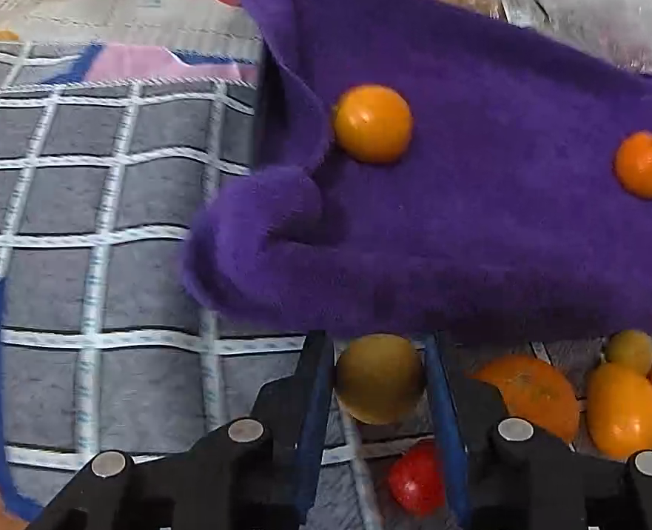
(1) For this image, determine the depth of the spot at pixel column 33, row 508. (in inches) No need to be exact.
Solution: 4 inches
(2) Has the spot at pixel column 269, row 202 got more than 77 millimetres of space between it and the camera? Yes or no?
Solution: yes
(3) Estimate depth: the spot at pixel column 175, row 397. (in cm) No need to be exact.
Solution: 13 centimetres
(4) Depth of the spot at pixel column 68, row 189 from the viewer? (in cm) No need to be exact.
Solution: 16 centimetres
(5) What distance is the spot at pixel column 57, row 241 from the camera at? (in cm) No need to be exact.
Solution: 15 centimetres
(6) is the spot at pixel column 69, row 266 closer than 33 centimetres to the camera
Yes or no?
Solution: yes
